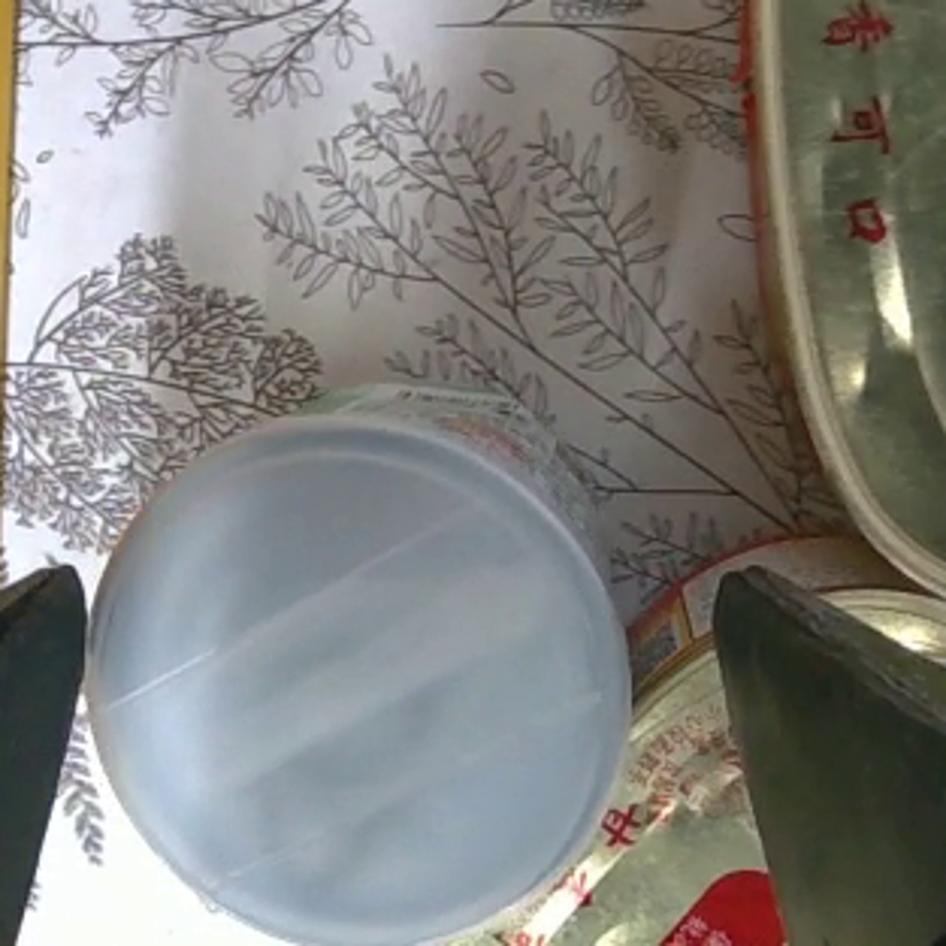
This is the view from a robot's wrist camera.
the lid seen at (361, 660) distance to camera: 131 mm.
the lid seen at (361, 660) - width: 61 mm.
